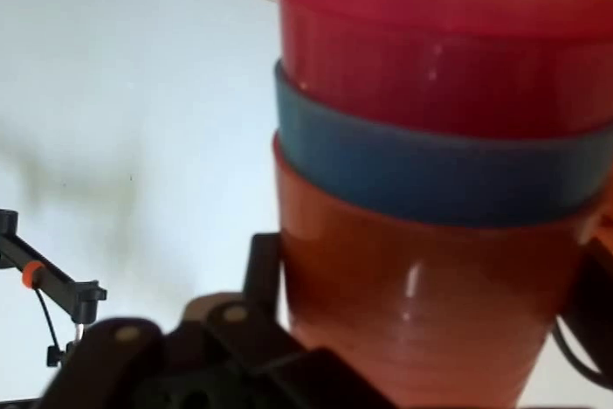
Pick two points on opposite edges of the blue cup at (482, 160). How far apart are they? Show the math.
Actual size ~ 6.3 cm
Edge pixels: (279, 133), (606, 178)
Size in pixels = sqrt((606 - 279)**2 + (178 - 133)**2) = 330 px
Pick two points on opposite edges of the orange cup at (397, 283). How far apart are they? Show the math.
Actual size ~ 5.9 cm
Edge pixels: (283, 258), (553, 319)
Size in pixels = sqrt((553 - 283)**2 + (319 - 258)**2) = 277 px
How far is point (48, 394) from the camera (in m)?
0.10
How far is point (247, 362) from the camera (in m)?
0.10
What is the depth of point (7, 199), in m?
0.92
